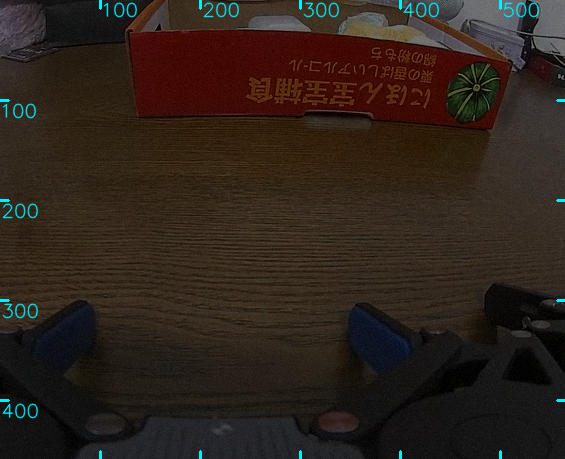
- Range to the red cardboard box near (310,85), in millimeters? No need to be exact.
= 288
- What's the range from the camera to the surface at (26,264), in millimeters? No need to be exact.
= 165
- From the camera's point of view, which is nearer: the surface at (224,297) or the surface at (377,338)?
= surface at (377,338)
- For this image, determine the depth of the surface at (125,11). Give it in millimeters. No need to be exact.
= 448
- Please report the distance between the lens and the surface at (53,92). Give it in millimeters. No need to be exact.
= 329
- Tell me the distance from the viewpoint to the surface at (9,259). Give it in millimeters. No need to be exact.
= 164
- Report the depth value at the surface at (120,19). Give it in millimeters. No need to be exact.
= 452
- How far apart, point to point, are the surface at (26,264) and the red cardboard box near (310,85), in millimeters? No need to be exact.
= 229
